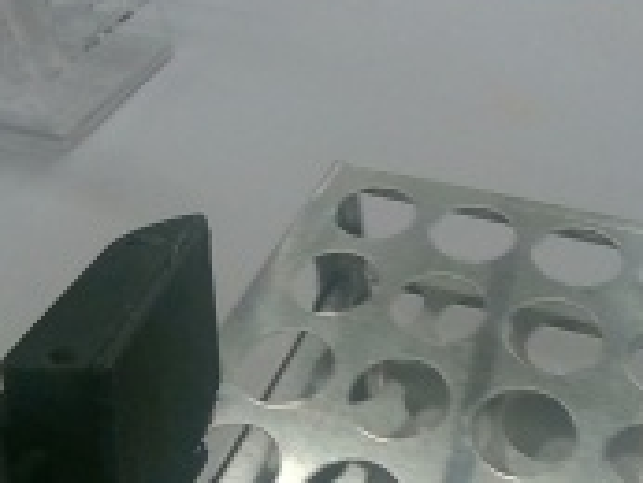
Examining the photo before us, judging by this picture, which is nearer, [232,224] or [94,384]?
[94,384]

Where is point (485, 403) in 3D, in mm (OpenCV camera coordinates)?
(30, 29, 142)

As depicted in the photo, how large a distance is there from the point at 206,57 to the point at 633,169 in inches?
8.06

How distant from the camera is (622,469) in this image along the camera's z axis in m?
0.132

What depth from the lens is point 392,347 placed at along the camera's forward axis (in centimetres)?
15.5

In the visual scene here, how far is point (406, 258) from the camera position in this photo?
0.173 m

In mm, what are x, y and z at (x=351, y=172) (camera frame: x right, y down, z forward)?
(8, -17, 198)

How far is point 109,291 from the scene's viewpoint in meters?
0.086

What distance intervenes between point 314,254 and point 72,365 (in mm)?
108

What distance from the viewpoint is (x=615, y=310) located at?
0.503ft

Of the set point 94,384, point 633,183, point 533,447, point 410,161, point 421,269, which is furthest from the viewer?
point 410,161

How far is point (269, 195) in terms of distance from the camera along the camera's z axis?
12.29 inches

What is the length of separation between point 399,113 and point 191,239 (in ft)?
0.837

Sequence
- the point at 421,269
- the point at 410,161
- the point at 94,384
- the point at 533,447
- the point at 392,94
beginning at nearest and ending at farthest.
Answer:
the point at 94,384, the point at 533,447, the point at 421,269, the point at 410,161, the point at 392,94

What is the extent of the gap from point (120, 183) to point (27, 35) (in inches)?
2.52

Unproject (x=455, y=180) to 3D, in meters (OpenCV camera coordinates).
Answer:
(0.052, -0.023, 0.306)

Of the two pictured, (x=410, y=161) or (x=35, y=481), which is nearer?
(x=35, y=481)

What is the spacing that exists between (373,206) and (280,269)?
3.1 centimetres

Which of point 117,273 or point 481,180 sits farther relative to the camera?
point 481,180

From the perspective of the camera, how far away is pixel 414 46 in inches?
14.94

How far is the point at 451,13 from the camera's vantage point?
0.399 m

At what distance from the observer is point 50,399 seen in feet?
0.238

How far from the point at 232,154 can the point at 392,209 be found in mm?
152
